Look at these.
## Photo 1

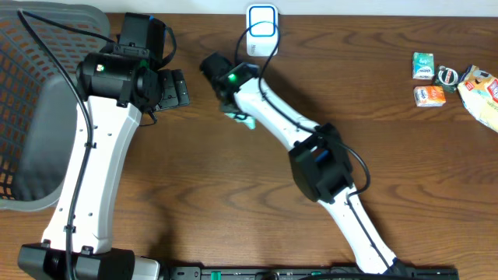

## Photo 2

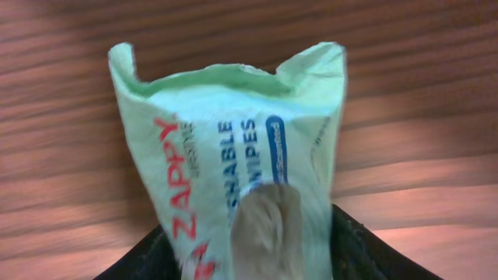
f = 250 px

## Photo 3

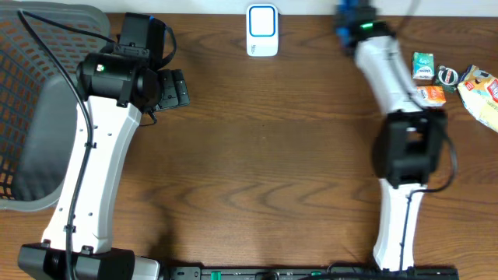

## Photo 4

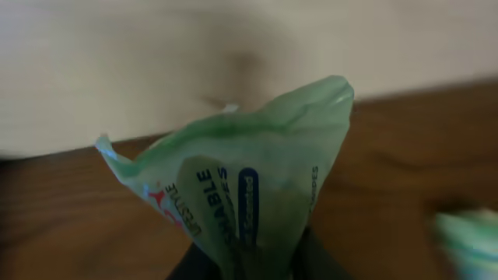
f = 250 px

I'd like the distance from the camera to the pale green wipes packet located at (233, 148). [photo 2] 2.9 inches
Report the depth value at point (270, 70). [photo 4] 8.9 inches
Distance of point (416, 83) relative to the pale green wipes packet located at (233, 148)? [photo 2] 3.3 inches
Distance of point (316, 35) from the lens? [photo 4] 8.3 inches
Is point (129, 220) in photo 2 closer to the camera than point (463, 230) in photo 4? yes
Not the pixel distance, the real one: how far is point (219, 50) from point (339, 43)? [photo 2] 1.8 inches
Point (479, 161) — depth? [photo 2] 4.3 inches
